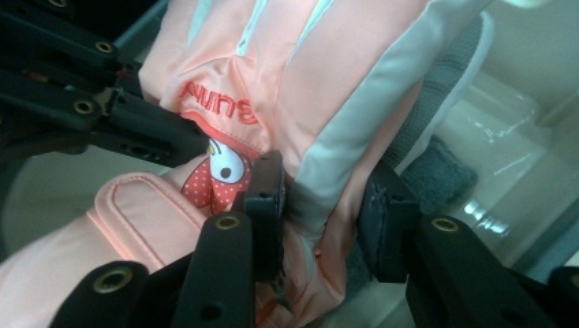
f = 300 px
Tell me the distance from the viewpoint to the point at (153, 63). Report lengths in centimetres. Roughly 11.0 centimetres.
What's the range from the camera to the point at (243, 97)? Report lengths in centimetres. Its depth is about 8.7 centimetres.
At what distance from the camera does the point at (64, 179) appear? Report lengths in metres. Depth: 0.178 metres.
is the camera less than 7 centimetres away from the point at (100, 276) yes
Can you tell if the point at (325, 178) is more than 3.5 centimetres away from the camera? yes
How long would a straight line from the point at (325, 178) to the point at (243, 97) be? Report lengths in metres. Best guess: 0.034 metres.
